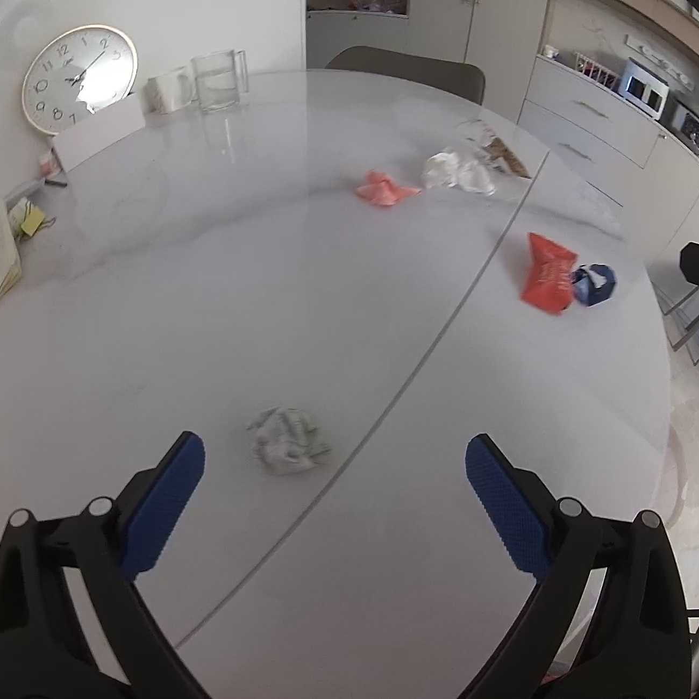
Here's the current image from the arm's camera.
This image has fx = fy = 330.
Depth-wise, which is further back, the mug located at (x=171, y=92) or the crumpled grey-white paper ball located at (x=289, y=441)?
The mug.

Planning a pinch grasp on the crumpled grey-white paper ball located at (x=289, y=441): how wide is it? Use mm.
37 mm.

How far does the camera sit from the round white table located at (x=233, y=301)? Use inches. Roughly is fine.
9 in.

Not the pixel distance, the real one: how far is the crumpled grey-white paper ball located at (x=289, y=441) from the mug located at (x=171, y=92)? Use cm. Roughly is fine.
73 cm.

